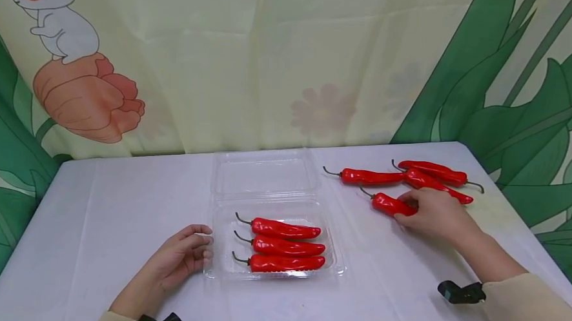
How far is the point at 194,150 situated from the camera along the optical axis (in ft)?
2.44

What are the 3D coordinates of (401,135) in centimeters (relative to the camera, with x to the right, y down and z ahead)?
(27.9, -6.7, 80.8)

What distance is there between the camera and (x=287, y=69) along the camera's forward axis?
24.44 inches

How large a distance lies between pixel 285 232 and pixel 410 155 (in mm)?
388

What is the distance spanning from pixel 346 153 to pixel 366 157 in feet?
0.15

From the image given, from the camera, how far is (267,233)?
55.2 centimetres

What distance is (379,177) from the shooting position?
0.67 m

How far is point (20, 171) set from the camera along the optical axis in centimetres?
58.0

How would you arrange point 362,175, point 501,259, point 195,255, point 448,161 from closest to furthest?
point 501,259, point 195,255, point 362,175, point 448,161

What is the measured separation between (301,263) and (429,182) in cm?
34.4

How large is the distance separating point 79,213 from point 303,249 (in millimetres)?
493

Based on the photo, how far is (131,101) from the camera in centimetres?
64.6

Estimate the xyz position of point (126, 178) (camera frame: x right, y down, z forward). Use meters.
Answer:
(-0.378, 0.045, 0.665)

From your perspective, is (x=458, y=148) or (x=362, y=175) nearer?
(x=362, y=175)

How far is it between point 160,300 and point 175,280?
0.133ft

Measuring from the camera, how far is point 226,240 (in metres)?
0.57

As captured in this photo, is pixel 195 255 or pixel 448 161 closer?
pixel 195 255

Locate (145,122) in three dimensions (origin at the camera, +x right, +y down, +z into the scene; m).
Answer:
(-0.337, -0.103, 0.686)

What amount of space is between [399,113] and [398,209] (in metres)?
0.27

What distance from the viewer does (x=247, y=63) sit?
23.08 inches

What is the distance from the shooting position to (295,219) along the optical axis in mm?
620

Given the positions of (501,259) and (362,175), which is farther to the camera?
(362,175)

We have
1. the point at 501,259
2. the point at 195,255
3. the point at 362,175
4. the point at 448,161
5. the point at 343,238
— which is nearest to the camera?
the point at 501,259
